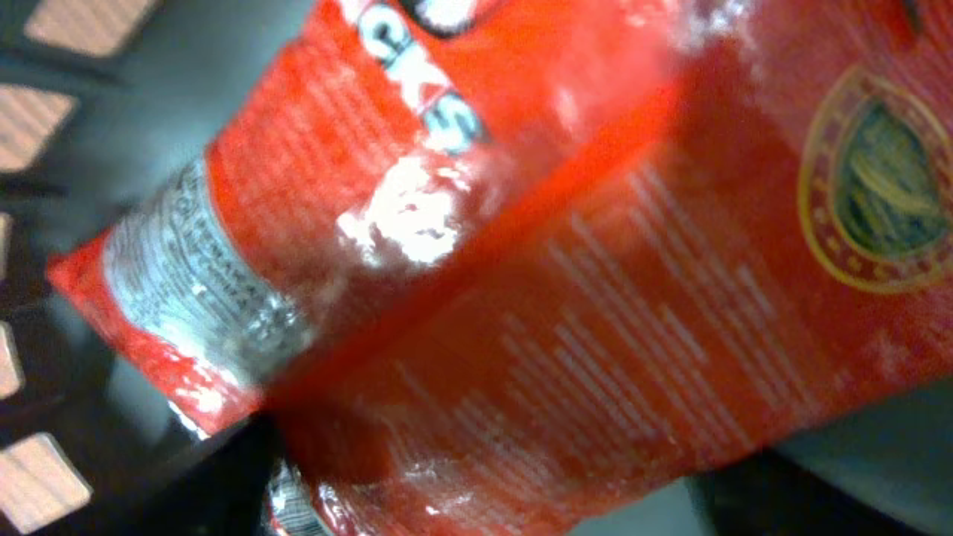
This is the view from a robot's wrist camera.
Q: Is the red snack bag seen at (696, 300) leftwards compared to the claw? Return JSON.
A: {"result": false}
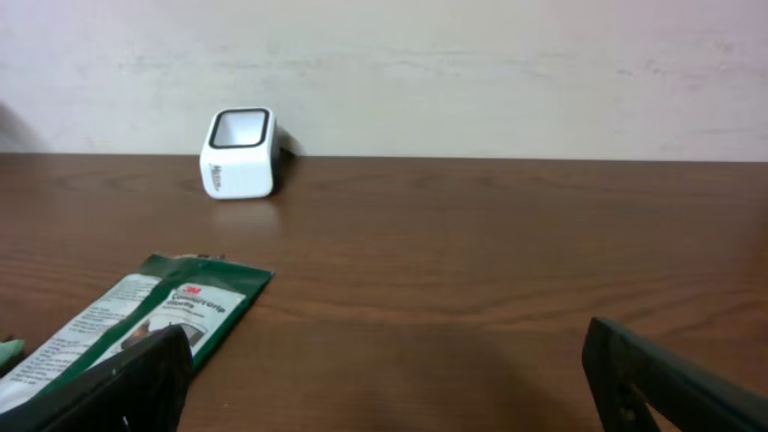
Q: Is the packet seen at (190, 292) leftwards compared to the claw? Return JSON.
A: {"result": true}
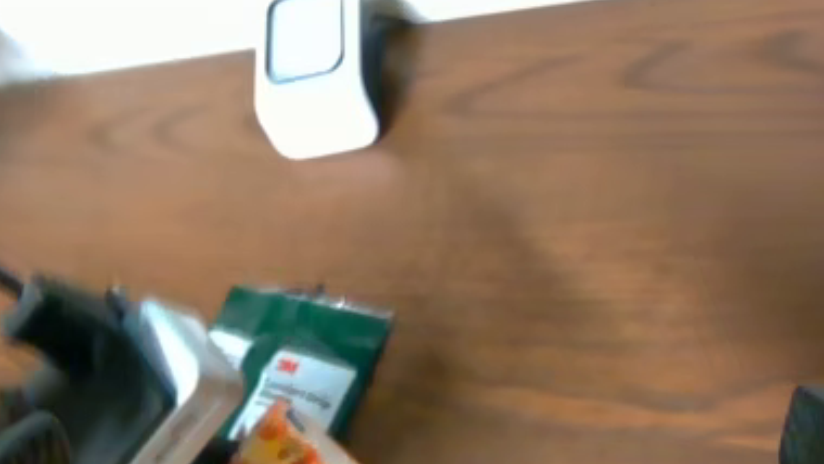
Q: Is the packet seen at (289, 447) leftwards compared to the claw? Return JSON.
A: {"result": true}
